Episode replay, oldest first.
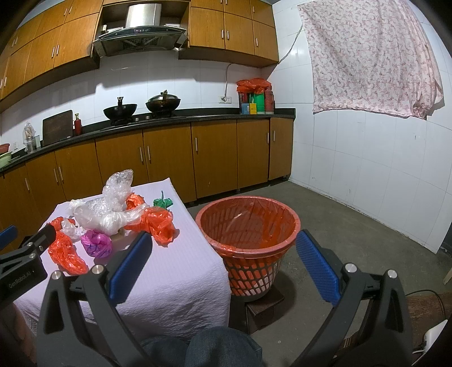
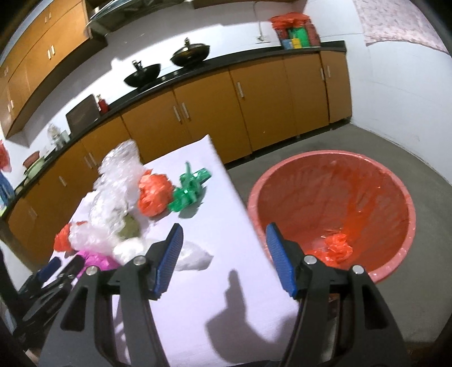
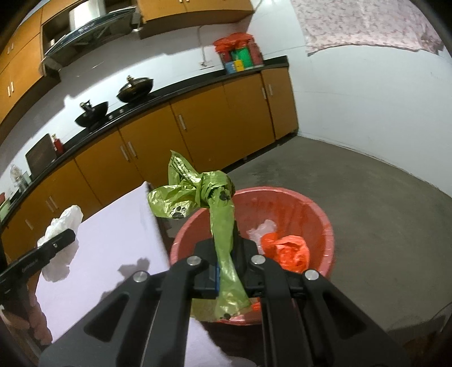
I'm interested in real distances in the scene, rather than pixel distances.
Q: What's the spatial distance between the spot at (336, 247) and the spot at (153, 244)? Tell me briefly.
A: Looks like 0.76 metres.
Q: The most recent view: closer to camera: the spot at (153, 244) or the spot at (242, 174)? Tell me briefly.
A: Going with the spot at (153, 244).
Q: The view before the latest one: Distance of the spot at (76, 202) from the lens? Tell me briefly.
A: 1.11 metres from the camera.
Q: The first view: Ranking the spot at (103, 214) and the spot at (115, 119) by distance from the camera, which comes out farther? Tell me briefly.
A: the spot at (115, 119)
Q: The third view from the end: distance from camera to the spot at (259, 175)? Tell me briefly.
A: The spot at (259, 175) sits about 1.75 metres away.
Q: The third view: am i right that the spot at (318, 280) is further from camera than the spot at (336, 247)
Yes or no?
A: no
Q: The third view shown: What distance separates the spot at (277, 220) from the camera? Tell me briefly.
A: I'd estimate 0.38 metres.
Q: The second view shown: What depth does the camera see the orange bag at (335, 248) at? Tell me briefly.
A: Around 0.31 metres.
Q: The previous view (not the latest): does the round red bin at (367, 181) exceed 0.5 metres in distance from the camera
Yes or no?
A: no
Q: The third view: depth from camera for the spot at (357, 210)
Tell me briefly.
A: Roughly 0.74 metres.
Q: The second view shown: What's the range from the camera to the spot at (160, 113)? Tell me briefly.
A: Close to 0.99 metres.
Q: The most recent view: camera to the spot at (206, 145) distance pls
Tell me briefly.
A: Maybe 1.25 metres.
